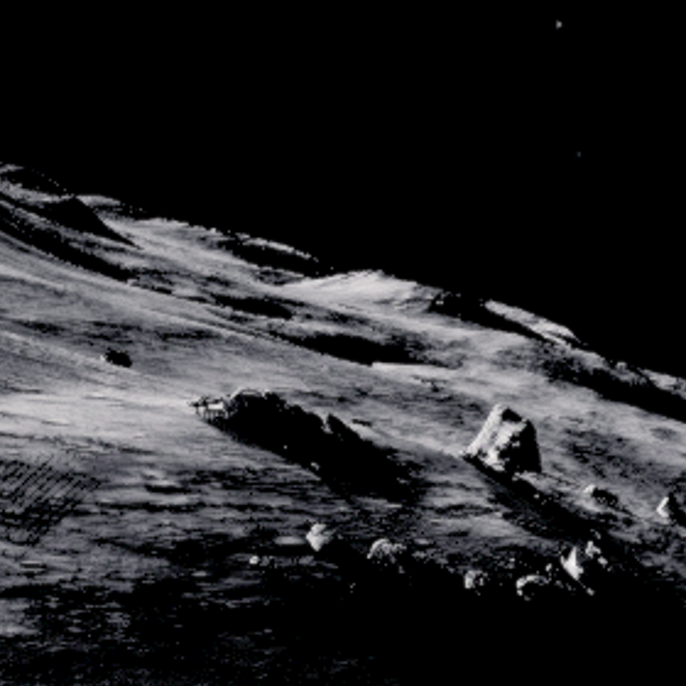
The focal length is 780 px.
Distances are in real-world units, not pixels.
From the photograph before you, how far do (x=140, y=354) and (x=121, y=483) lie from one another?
5456 centimetres

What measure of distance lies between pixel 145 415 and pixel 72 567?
895 cm

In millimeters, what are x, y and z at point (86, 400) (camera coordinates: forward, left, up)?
(23521, 6853, -1860)

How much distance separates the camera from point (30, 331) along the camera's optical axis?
66.9 metres

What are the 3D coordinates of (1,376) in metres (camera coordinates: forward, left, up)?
(24.09, 9.19, -1.22)

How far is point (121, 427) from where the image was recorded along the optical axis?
21581 millimetres

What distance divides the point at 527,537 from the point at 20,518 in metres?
13.3

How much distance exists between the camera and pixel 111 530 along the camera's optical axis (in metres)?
16.1

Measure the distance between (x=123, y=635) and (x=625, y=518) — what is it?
27438 mm

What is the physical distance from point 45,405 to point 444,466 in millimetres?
13079

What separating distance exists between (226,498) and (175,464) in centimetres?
189

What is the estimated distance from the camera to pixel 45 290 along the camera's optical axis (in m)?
88.0

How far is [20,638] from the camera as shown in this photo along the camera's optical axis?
11801mm

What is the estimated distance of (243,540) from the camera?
671 inches

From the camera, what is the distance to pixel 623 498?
64.8m

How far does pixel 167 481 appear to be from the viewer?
1891 cm

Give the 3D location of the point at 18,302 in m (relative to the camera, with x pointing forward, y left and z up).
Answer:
(77.15, 27.59, 2.56)

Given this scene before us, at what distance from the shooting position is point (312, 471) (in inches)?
849
